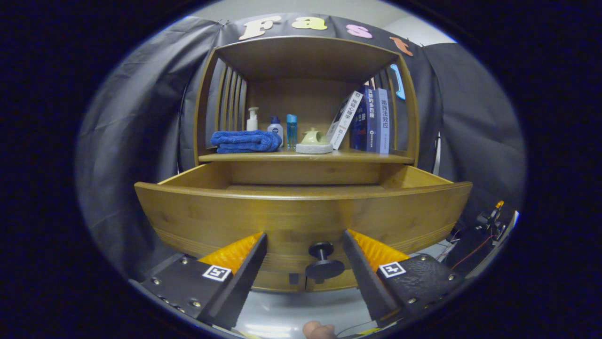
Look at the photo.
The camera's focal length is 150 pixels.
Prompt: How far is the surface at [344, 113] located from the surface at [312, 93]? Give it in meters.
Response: 0.249 m

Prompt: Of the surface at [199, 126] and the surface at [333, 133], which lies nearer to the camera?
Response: the surface at [199, 126]

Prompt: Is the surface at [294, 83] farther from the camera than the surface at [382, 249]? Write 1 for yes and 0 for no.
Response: 1

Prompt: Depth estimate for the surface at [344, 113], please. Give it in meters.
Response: 0.461 m

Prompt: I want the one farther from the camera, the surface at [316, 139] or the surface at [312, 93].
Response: the surface at [312, 93]

